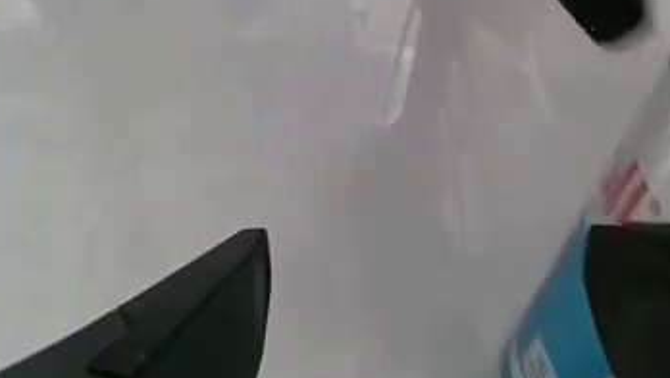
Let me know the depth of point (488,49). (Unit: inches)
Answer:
10.5 inches.
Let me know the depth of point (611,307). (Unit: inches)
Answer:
3.8 inches.
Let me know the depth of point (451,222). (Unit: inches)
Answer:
8.0 inches.
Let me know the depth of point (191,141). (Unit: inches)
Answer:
8.6 inches.
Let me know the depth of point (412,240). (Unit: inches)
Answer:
7.8 inches.
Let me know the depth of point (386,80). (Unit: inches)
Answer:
9.8 inches.
